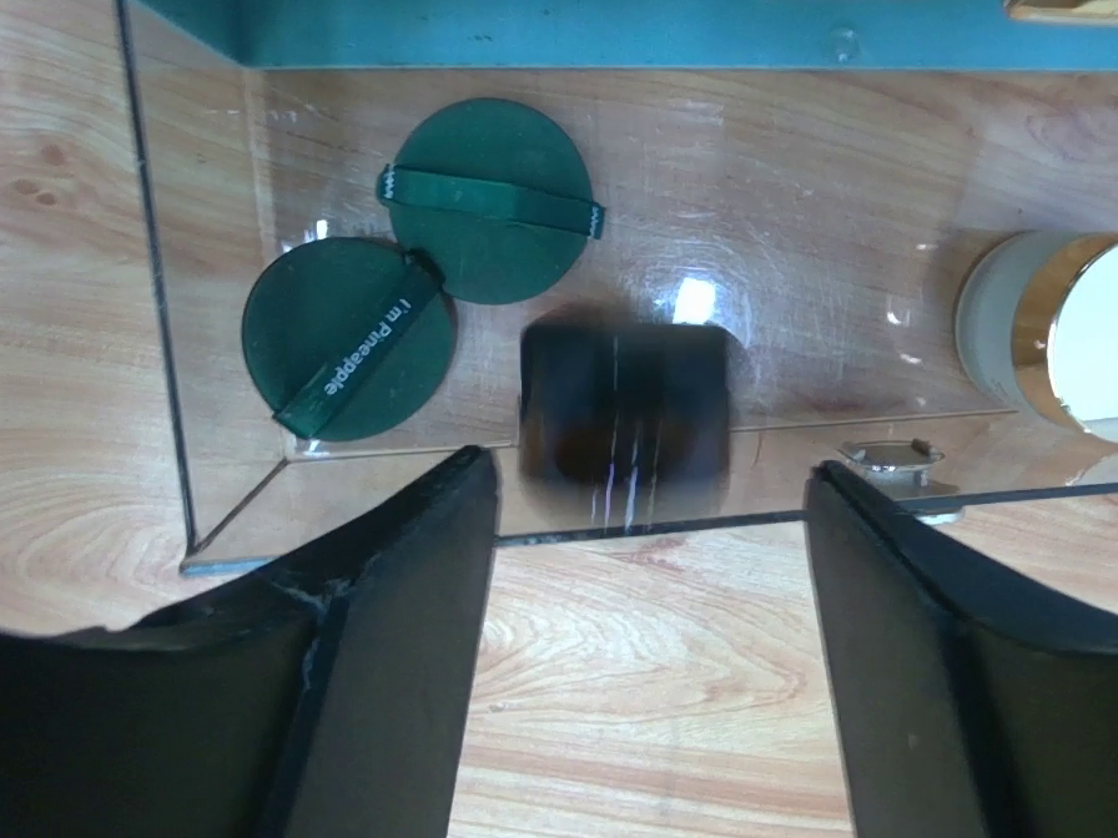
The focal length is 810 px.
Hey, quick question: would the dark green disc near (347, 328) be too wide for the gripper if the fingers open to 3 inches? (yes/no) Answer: No
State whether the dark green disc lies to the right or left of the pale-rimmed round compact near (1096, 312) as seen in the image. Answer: left
